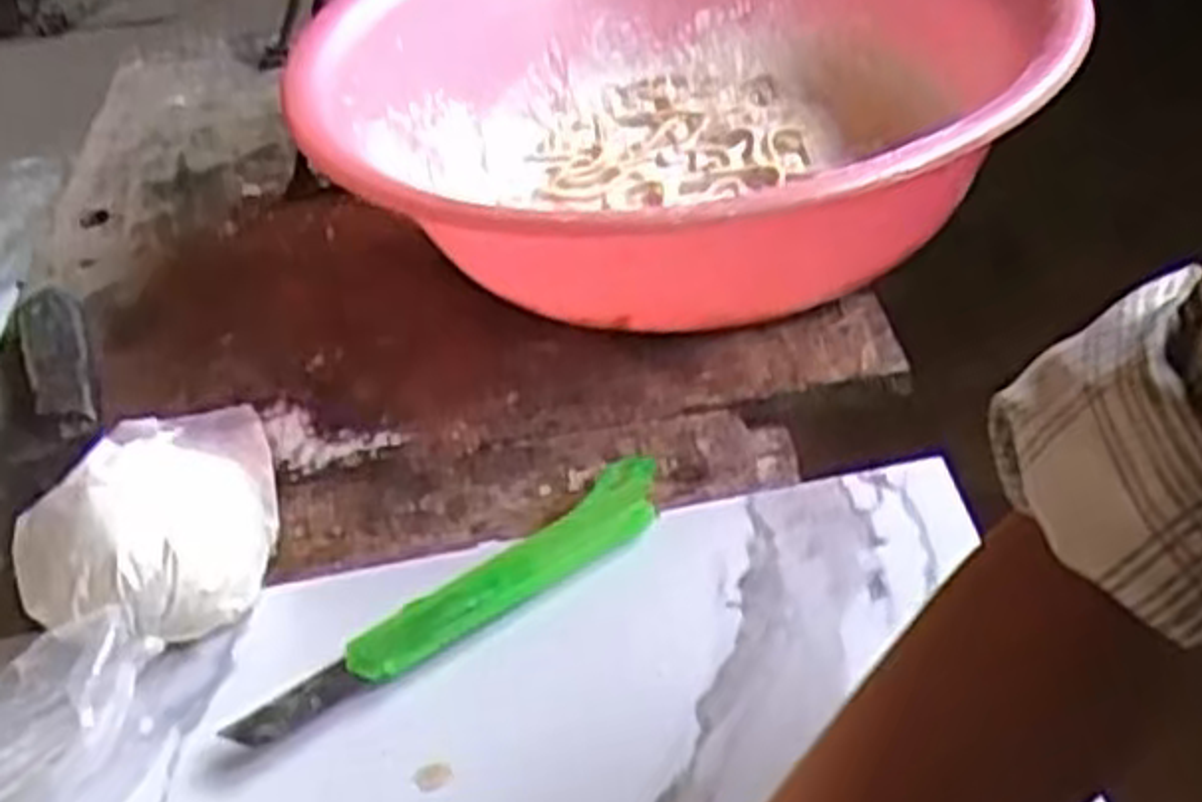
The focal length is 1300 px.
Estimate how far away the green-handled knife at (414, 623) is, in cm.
50.7
